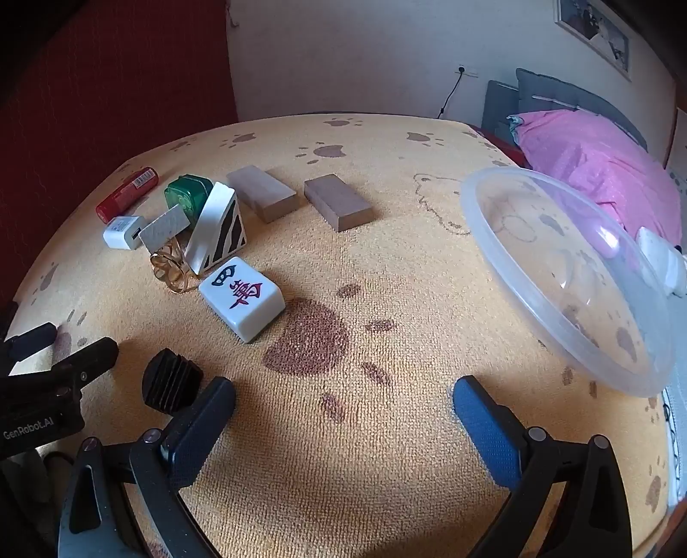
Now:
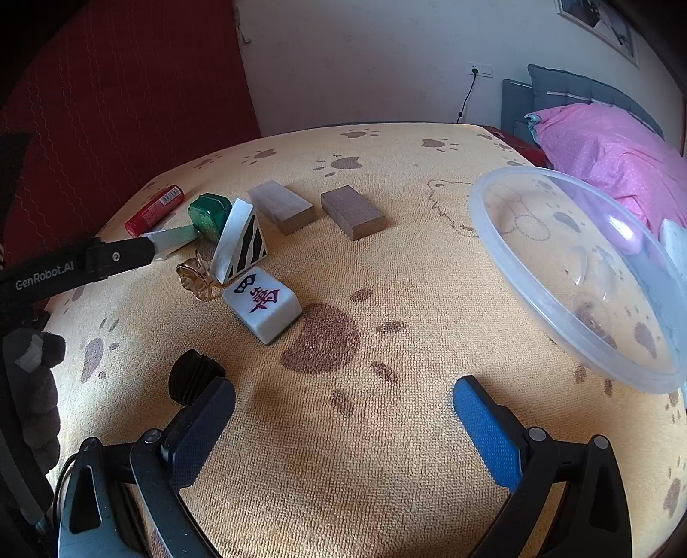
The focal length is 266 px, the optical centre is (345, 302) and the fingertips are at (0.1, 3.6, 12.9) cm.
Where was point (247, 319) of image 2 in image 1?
[226, 315]
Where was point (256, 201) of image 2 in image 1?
[235, 186]
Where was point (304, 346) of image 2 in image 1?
[288, 345]
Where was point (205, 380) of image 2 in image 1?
[182, 383]
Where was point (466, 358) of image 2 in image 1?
[459, 359]
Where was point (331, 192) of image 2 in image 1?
[315, 179]
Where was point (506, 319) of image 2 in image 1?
[496, 320]
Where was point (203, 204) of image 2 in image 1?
[183, 185]
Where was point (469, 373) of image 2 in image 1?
[465, 374]
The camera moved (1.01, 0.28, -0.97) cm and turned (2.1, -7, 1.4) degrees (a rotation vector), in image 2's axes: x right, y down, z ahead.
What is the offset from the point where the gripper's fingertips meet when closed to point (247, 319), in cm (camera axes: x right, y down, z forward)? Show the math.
Same point in image 1: (226, 315)
Lens distortion: too large to triangulate
Depth ≈ 12.9 cm
Right of the camera ≈ -5.0 cm
Down from the camera ≈ 0.9 cm
From the fingertips = (right, down, depth) − fingertips = (-5.0, 0.9, 12.9) − (0.1, 3.6, 12.9) = (-5.1, -2.7, 0.0) cm
Would the fingertips close on that exact spot? no
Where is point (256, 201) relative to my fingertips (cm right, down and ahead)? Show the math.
Same point in image 1: (235, 186)
Lens distortion: too large to triangulate
Depth ≈ 22.7 cm
Right of the camera ≈ -8.3 cm
Down from the camera ≈ -9.5 cm
From the fingertips = (right, down, depth) − fingertips = (-8.3, -9.5, 22.7) − (0.1, 3.6, 12.9) = (-8.4, -13.1, 9.8) cm
Would the fingertips close on that exact spot? no
